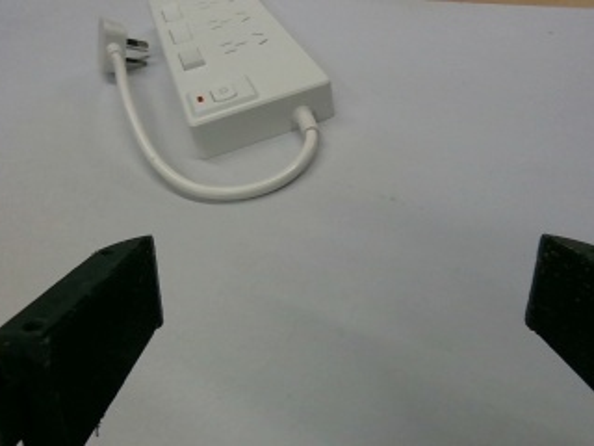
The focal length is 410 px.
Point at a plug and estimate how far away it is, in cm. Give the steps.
Pixel: (114, 36)
Opposite edges: (99, 46), (147, 46)
Size in pixels = 147 - 99 = 48 px
Actual size ~ 3.6 cm
Distance from the camera = focal length * actual size / size in pixels = 410 * 3.6 / 48 = 30.8 cm
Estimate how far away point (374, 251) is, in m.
0.180
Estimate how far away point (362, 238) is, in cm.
18.6
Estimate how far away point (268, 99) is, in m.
0.228
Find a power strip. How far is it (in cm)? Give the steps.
Pixel: (247, 77)
Opposite edges: (175, 81), (293, 41)
Size in pixels = sqrt((293 - 175)**2 + (81 - 41)**2) = 125 px
Actual size ~ 8.1 cm
Distance from the camera = focal length * actual size / size in pixels = 410 * 8.1 / 125 = 26.6 cm
